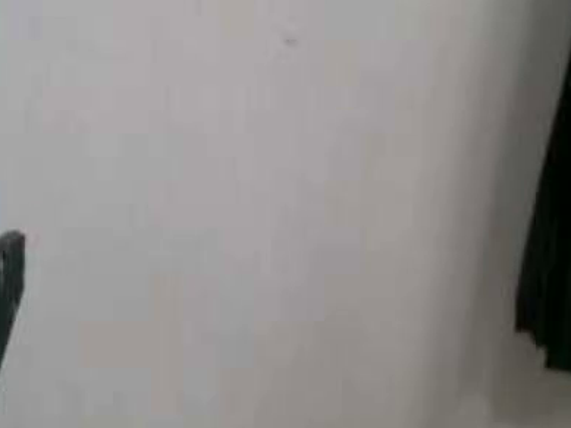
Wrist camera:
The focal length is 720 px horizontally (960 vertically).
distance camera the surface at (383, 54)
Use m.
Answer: It's 0.464m away.
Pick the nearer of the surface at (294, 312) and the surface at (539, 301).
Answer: The surface at (539, 301) is nearer.
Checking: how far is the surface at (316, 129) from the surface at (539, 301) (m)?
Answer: approx 0.160m
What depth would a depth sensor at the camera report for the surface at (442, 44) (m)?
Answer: Close to 0.458m.
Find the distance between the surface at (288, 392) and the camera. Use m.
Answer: 0.494m.
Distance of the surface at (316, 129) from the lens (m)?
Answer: Its depth is about 0.475m.
